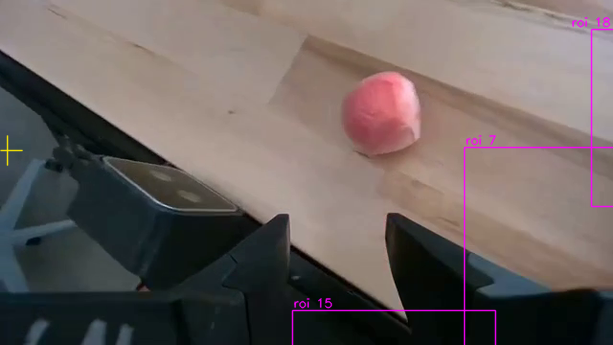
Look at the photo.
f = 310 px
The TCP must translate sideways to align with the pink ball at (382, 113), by 1.5 cm to the right.
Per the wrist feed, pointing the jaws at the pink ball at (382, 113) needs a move up.
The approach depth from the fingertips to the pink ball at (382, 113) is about 1.8 cm.
